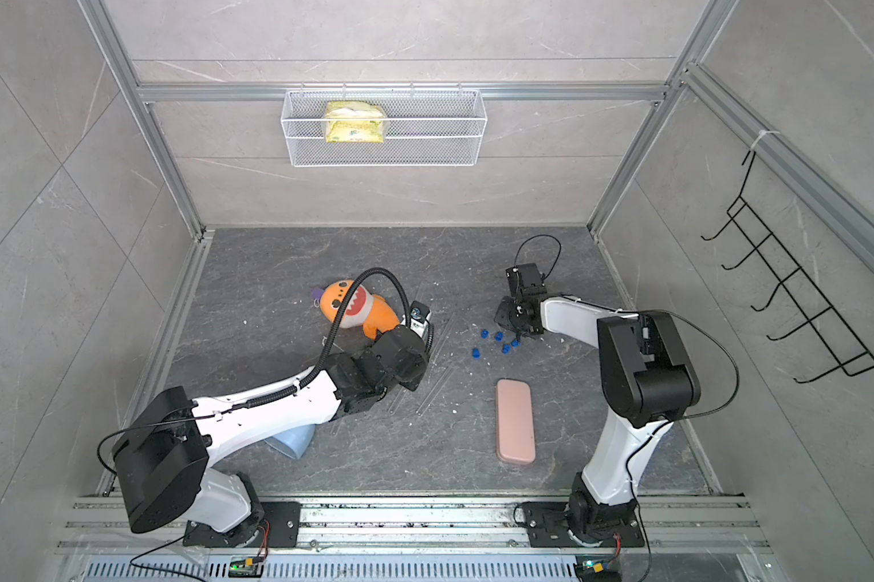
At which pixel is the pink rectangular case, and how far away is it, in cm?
(515, 427), 84.0 cm
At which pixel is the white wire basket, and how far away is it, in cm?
(361, 127), 87.5 cm
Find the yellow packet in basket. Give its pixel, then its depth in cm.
(364, 126), 88.0 cm
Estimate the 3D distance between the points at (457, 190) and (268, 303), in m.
0.60
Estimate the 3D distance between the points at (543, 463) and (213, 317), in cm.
81.1
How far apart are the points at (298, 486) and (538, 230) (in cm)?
92.8
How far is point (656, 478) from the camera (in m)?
0.81
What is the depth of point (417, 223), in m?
1.27
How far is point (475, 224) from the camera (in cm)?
126.4
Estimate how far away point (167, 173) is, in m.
1.08
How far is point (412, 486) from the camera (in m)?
0.80
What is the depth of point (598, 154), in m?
1.08
